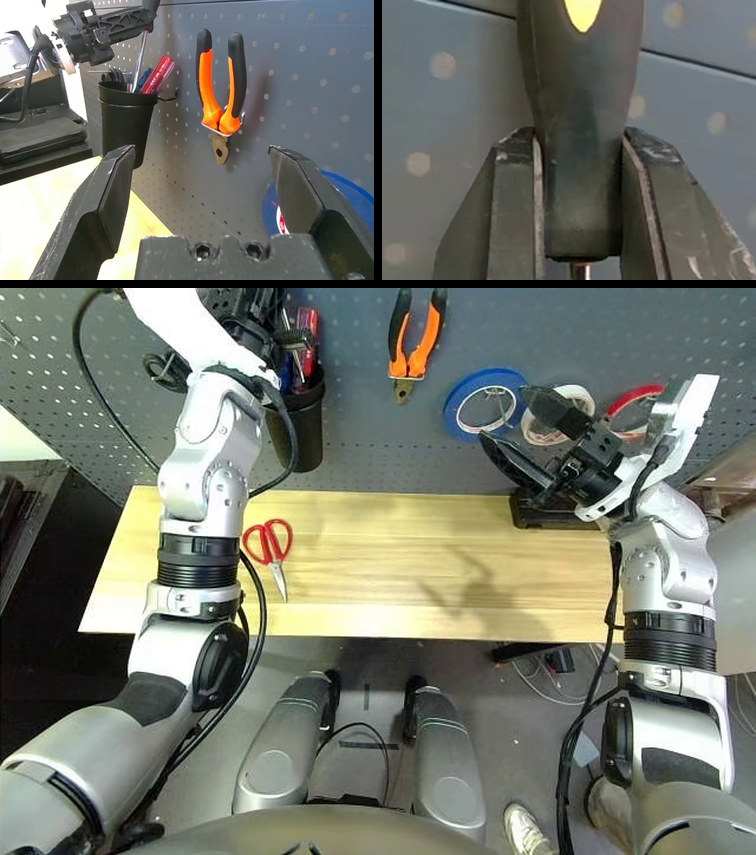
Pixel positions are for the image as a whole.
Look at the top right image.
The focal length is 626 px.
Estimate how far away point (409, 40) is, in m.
0.134
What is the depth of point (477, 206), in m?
0.096
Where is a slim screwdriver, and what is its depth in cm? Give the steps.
Position in the image: (576, 5)
Endpoints: (525, 83), (632, 83)
Span in pixels = 632 - 525 = 107 px
Actual span ≈ 2.0 cm
Distance = focal length × actual span / span in pixels = 626 × 2.0 / 107 = 11.7 cm
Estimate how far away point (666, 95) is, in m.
0.156
